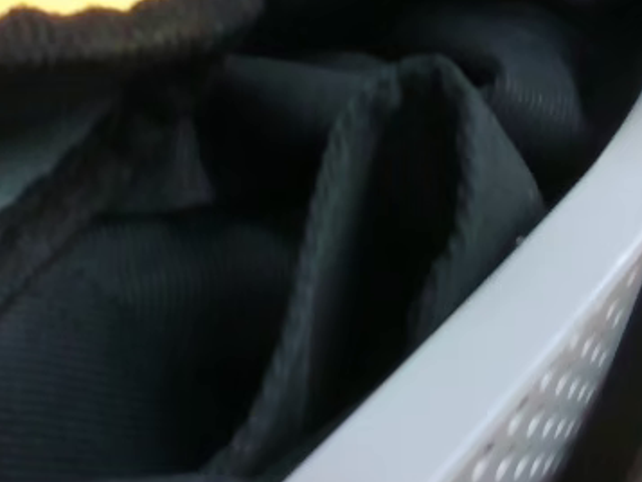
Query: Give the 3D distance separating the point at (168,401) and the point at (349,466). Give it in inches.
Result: Somewhere around 1.9 in.
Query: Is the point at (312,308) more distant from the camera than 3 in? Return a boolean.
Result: true
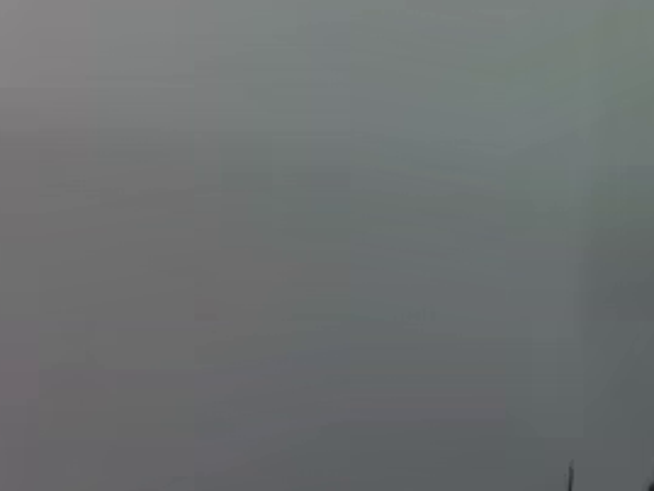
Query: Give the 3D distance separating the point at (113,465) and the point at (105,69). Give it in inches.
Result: Somewhere around 9.5 in.
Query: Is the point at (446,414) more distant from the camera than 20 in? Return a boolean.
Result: true
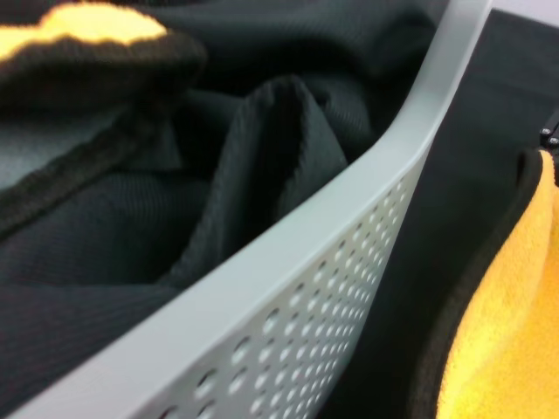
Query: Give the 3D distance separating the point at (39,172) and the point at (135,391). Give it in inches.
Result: Somewhere around 2.4 in.
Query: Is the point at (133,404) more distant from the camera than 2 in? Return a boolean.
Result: true
